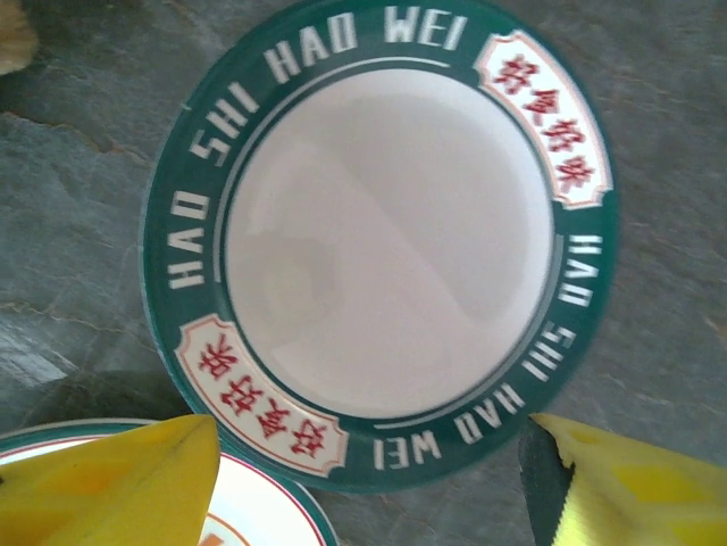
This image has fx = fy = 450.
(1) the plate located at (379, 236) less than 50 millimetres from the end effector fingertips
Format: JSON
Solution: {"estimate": false}
